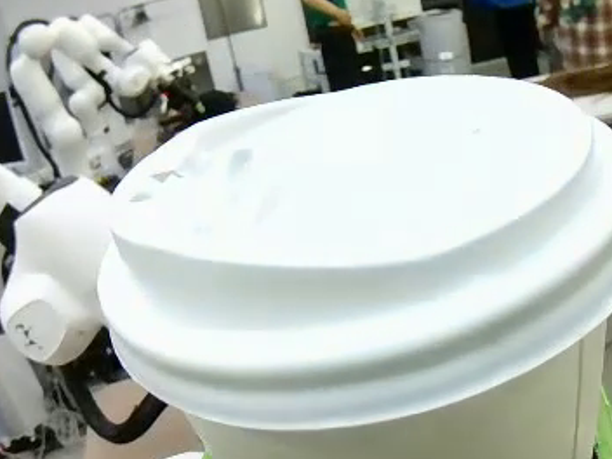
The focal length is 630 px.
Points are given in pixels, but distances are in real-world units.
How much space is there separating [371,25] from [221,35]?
1871mm

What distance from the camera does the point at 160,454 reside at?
2.585 ft

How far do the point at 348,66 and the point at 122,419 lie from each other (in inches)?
159.81

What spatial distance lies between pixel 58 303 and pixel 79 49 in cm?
200.7

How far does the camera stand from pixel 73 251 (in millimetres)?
507

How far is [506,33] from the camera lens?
4.30 metres

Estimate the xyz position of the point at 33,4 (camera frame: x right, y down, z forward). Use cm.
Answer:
(-272.1, -219.0, 562.3)

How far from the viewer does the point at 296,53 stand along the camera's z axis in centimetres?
637.0

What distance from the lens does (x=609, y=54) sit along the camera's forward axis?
227.2 cm

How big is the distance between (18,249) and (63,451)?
2.15 meters

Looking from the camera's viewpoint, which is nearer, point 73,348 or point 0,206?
point 73,348

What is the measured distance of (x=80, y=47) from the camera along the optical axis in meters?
2.28

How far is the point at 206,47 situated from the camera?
612.3 cm

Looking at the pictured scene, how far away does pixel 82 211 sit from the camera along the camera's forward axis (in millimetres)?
510

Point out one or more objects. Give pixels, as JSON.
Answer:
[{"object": "white lid", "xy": [379, 219]}]

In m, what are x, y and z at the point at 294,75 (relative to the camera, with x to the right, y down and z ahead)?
(-0.129, -1.528, 6.215)

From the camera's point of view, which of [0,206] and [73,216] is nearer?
[73,216]
